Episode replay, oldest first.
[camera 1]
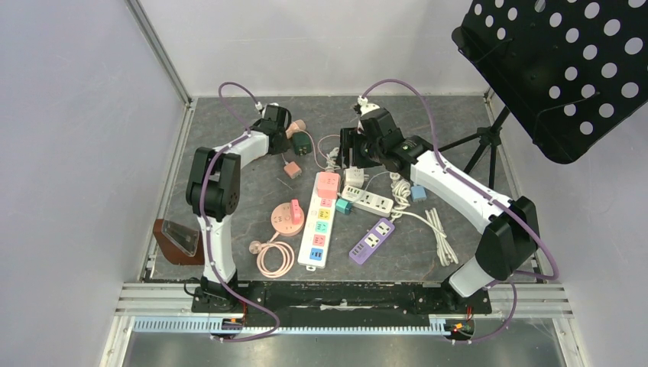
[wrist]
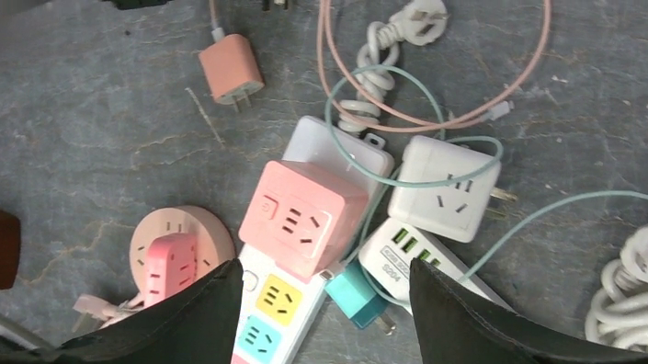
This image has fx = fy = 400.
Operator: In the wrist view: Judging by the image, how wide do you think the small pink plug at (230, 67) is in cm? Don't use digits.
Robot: Five centimetres
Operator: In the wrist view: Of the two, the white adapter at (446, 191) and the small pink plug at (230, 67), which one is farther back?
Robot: The small pink plug
